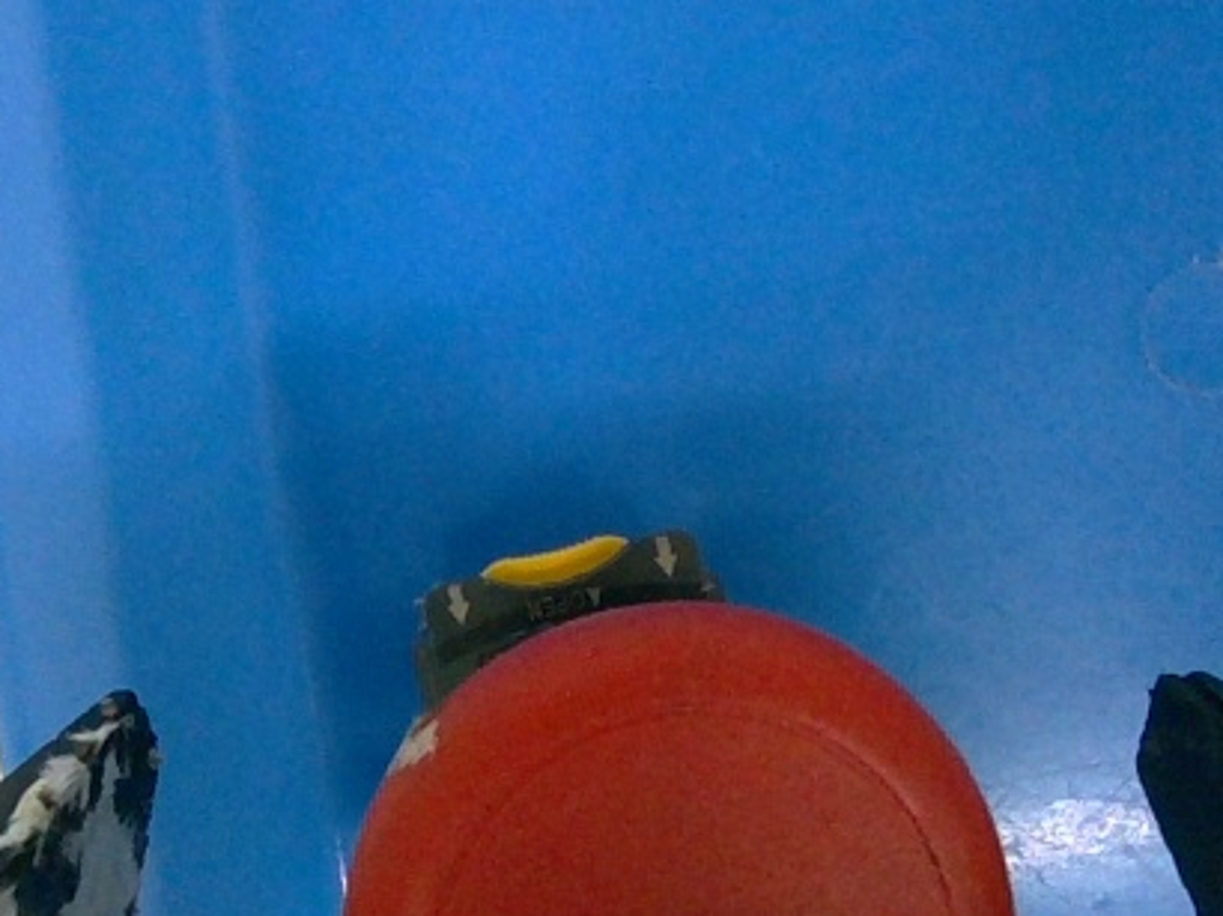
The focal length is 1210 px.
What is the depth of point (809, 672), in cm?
7.0
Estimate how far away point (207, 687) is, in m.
0.124
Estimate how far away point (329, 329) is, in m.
0.136
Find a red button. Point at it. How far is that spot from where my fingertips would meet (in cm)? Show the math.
Where the fingertips would meet: at (665, 738), depth: about 10.0 cm
Red button: at (678, 881), depth: about 7.4 cm
Ahead = object depth - fingertip depth = 7.4 - 10.0 = -2.6 cm
Right of the fingertips: about -0.1 cm
Down from the fingertips: about 0.3 cm
Straight-line distance = sqrt(ahead^2 + right^2 + down^2) = sqrt((-2.6)^2 + (-0.1)^2 + 0.3^2) = 2.6 cm
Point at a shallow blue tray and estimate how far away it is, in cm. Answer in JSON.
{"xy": [768, 162], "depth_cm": 14.2}
